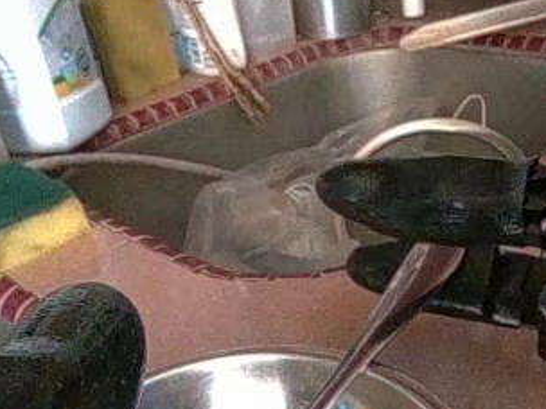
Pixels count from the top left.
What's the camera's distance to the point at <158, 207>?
The point at <158, 207> lies at roughly 23.6 inches from the camera.
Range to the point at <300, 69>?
The point at <300, 69> is at a depth of 27.5 inches.
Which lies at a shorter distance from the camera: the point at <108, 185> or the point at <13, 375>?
In the depth comparison of the point at <108, 185> and the point at <13, 375>, the closer one is the point at <13, 375>.
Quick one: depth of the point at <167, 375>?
The distance from the camera to the point at <167, 375> is 9.7 inches.
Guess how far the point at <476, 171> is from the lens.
The z-distance from the camera to the point at <476, 171> is 8.4 inches.
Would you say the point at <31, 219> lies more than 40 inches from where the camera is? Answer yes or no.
no
